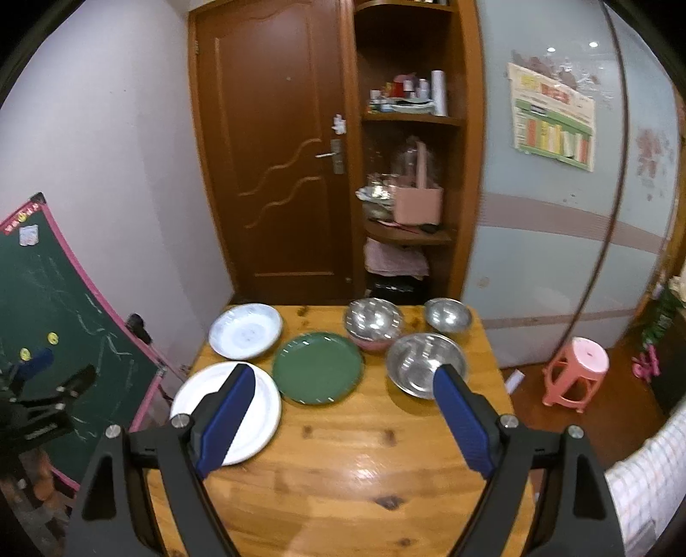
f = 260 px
Question: would the green plate at column 317, row 368 be more than 90 mm across
Answer yes or no.
Answer: yes

Question: Depth of the large white plate at column 244, row 331 from the viewer?
Answer: 597 mm

Question: Depth reading at the top steel bowl at column 449, row 316?
Answer: 551 mm

